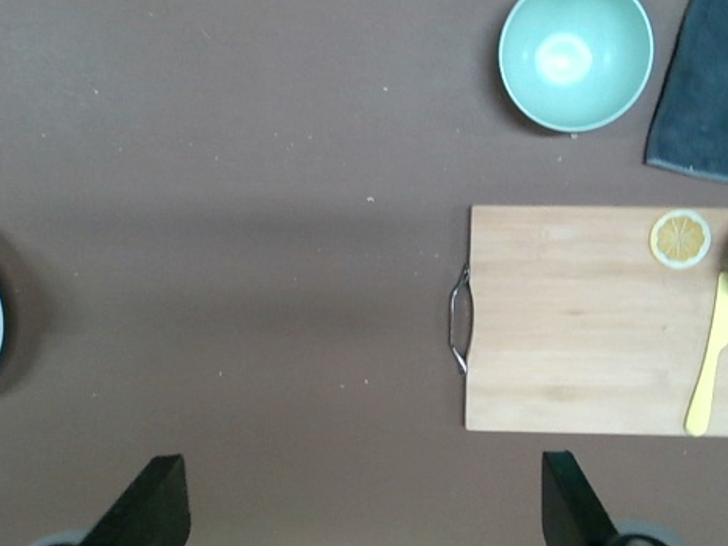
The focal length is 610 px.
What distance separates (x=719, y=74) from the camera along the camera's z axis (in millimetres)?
535

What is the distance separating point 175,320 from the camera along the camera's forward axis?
25.59 inches

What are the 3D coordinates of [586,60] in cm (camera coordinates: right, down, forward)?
(20.9, -20.0, 54.2)

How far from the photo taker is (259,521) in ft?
2.281

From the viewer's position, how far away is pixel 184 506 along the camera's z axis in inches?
6.08

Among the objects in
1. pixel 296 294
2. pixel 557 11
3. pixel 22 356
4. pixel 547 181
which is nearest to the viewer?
pixel 557 11

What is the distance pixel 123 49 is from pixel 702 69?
555mm

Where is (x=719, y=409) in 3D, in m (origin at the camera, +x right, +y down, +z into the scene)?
(0.368, 0.142, 0.605)

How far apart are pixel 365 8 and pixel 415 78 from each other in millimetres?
80

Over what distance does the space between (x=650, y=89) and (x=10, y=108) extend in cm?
63.3

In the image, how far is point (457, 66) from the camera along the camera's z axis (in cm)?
56.3

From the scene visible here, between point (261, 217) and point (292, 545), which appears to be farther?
point (292, 545)

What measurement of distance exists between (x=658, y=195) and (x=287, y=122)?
0.373 meters

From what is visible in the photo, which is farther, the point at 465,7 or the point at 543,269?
the point at 543,269

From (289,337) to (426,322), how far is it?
14.4 centimetres

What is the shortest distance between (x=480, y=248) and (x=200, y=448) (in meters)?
0.375

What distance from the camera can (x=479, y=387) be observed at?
2.061ft

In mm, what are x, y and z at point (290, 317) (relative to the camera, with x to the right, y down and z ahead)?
(-75, 45, 637)

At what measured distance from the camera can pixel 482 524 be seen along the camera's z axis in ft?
2.196

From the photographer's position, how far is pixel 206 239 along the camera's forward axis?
62.6 cm

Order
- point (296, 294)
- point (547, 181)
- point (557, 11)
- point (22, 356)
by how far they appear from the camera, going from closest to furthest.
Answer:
1. point (557, 11)
2. point (547, 181)
3. point (296, 294)
4. point (22, 356)

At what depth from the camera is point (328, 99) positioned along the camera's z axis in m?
0.582

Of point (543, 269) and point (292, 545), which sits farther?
point (292, 545)
